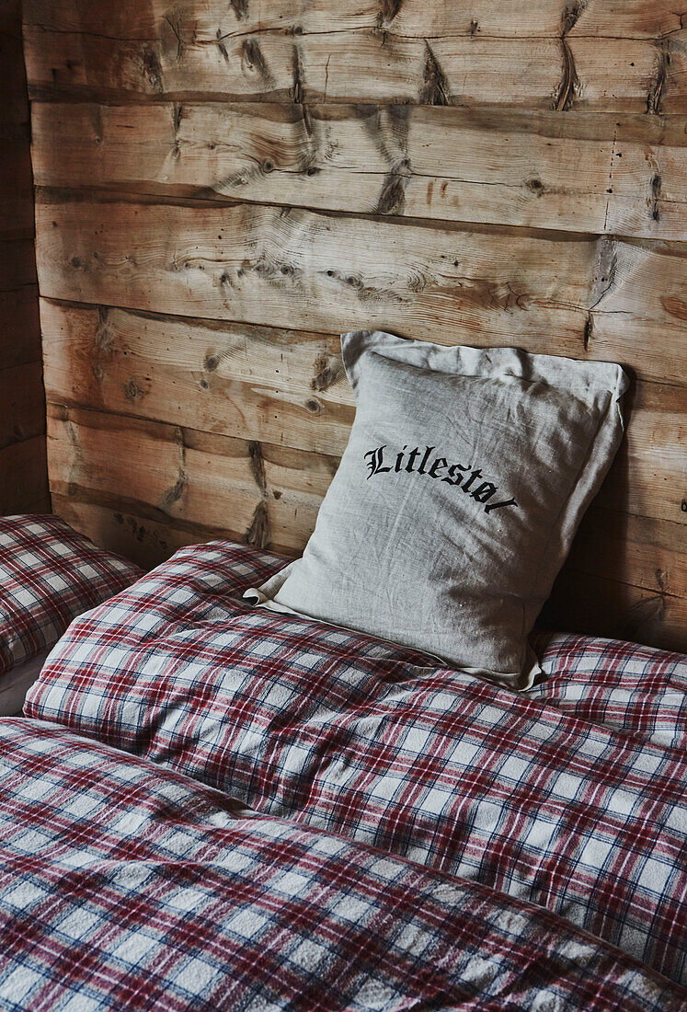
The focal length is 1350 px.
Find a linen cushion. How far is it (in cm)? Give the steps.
Pixel: (453, 498)
Opposite edges: (369, 631), (544, 355)
Apparent size = √((544 - 369)² + (631 - 355)²) = 327 px
Physical size ≈ 52.0 cm
Distance from the camera = focal length × physical size / apparent size = 1350 × 52.0 / 327 = 214.7 cm
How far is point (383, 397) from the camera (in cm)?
223.5
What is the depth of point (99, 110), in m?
2.53
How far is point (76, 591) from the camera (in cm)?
232.4
